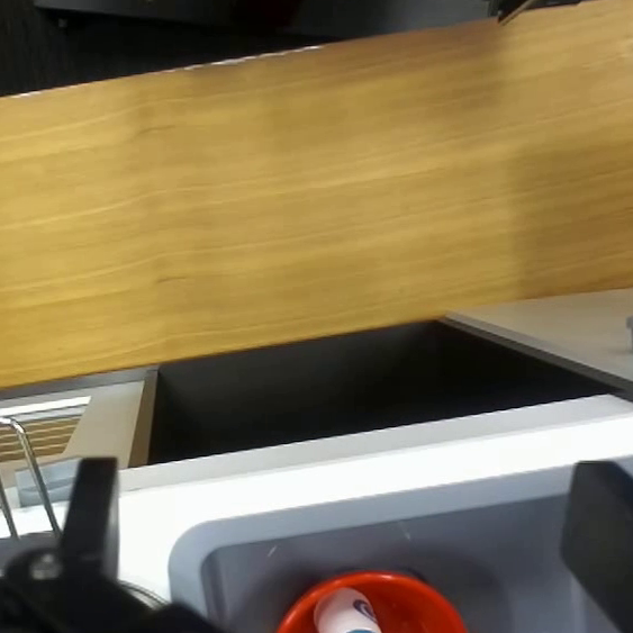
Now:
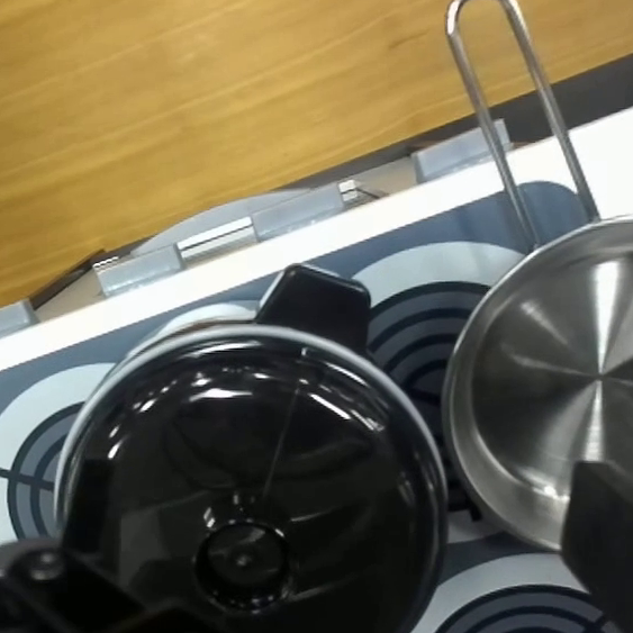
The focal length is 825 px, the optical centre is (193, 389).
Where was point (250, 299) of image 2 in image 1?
out of view
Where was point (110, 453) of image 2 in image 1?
out of view
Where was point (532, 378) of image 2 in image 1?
out of view
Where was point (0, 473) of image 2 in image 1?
out of view
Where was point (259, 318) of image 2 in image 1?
out of view
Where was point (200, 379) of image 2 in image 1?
out of view
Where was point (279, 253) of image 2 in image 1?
out of view
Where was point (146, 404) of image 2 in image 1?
out of view
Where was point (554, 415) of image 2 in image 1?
out of view
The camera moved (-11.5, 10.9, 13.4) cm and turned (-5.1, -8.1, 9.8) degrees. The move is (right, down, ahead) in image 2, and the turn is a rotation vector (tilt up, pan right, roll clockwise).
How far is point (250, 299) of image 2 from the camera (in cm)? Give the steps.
Match in image 1: out of view, so can't triangulate
Depth ≈ 29.0 cm
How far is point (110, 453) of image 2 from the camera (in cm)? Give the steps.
Match in image 1: out of view, so can't triangulate
Depth ≈ 24.2 cm
